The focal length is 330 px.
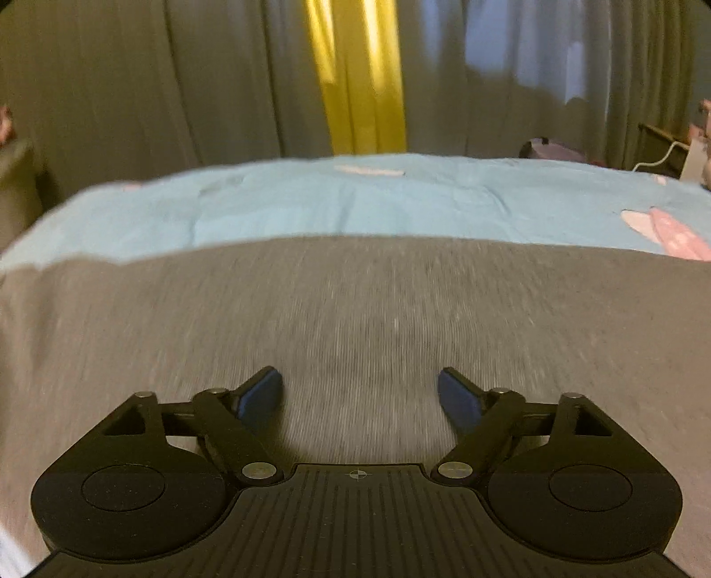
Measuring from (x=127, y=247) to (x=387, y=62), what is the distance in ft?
3.207

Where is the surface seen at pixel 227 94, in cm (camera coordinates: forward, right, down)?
(89.8, -42.2, -66.3)

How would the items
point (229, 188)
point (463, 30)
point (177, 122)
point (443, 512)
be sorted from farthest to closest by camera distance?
point (177, 122)
point (463, 30)
point (229, 188)
point (443, 512)

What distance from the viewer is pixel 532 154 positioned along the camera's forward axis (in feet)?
3.299

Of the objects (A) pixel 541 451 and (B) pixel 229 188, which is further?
(B) pixel 229 188

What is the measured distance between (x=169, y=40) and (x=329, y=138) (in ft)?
2.282

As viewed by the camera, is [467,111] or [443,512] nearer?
[443,512]

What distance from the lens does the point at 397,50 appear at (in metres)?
0.831

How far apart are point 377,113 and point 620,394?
107.0 centimetres

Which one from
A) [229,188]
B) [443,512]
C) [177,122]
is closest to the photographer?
[443,512]

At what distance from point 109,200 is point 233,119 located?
2.531ft

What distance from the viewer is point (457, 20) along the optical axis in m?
0.737

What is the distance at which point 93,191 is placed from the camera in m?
0.383

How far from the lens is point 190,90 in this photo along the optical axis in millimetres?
870

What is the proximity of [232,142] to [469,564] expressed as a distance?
1.202 m

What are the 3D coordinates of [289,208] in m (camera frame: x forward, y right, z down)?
(0.258, -0.052, -0.070)

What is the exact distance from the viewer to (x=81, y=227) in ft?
0.951

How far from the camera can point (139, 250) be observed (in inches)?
9.25

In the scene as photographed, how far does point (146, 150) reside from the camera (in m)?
0.979

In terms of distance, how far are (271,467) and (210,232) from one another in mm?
218

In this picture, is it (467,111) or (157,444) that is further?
(467,111)

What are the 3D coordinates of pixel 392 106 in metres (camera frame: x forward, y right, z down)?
(0.951, 0.119, -0.608)

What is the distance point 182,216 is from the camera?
26.7 centimetres
